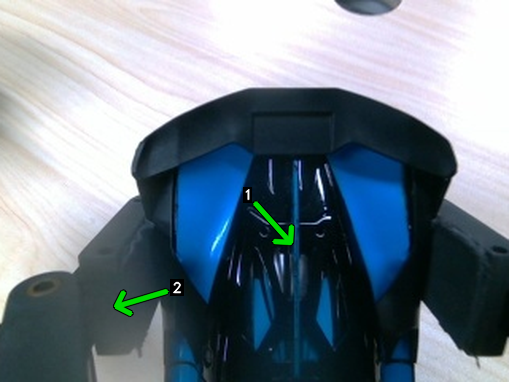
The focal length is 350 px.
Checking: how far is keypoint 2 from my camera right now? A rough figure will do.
0.07 meters.
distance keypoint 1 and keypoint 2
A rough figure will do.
0.04 meters.
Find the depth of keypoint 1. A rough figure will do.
0.08 meters.
